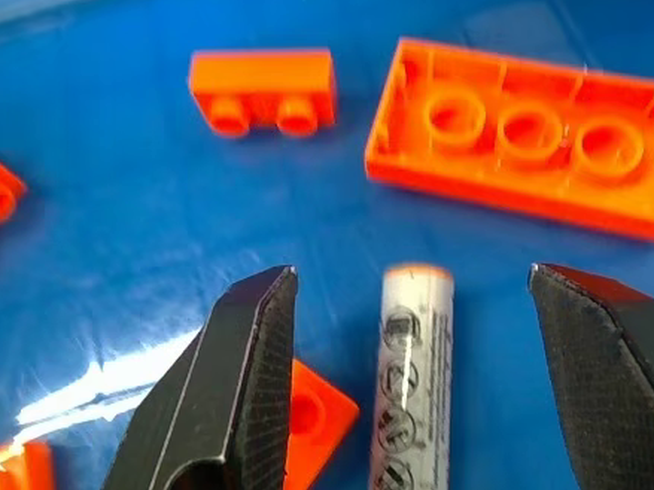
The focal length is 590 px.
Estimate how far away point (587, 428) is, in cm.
8.2
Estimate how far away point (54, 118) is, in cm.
15.2
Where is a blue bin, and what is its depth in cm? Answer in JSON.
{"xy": [40, 15], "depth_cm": 16.4}
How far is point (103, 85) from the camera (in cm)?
15.5
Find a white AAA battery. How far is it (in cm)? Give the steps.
Position in the image: (411, 407)
Edges: (376, 402), (449, 405)
Size in the image = √((449 − 376)² + (405 − 402)²) = 73 px
Real size ≈ 1.4 cm
Distance = focal length × real size ÷ size in the image = 590 × 1.4 ÷ 73 = 11.3 cm
